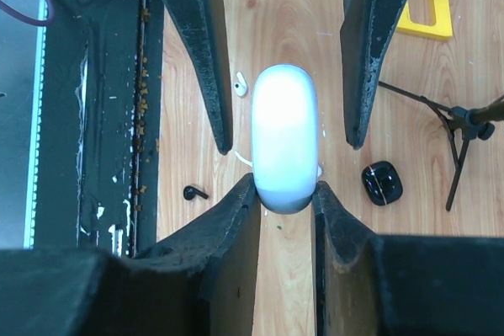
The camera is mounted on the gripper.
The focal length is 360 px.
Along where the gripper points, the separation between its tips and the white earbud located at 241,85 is 271 millimeters.
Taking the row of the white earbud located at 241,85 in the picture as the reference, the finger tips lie below it.
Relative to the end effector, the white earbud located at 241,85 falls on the left.
